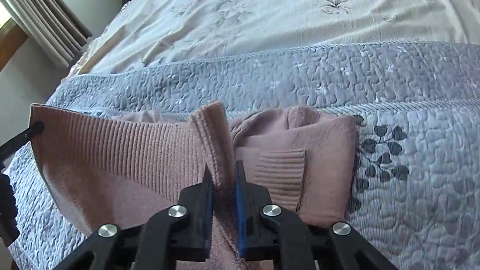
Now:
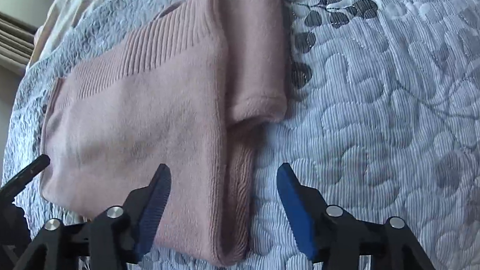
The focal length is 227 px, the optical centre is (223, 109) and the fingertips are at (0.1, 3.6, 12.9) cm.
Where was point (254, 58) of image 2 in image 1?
[329, 189]
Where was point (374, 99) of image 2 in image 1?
[389, 228]
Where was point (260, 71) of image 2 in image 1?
[331, 199]
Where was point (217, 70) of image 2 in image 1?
[300, 190]
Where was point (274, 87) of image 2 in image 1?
[337, 211]
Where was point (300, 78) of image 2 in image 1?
[352, 207]
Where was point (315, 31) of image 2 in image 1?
[369, 180]
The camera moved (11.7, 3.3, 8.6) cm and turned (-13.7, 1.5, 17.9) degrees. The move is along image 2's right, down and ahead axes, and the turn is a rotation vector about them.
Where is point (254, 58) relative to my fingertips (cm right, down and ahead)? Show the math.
Same point in image 1: (329, 189)
Lens distortion: too large to triangulate
Estimated depth ≈ 16.1 cm
Right of the camera = (x − centre x) × depth / focal length = (254 − 223) × 16.1 / 227 = 2.2 cm
Down from the camera = (y − centre y) × depth / focal length = (58 − 109) × 16.1 / 227 = -3.6 cm
From the fingertips = (right, down, depth) − fingertips = (2.2, -3.6, 16.1) − (0.1, 3.6, 12.9) = (2.1, -7.2, 3.2) cm
Between the fingers? no
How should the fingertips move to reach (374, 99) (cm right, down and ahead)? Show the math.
Same point in image 1: (389, 228)
Lens distortion: too large to triangulate
Estimated depth ≈ 12.0 cm
Right of the camera ≈ 9.6 cm
Down from the camera ≈ -0.6 cm
From the fingertips = (right, down, depth) − fingertips = (9.6, -0.6, 12.0) − (0.1, 3.6, 12.9) = (9.5, -4.2, -0.9) cm
Between the fingers? no
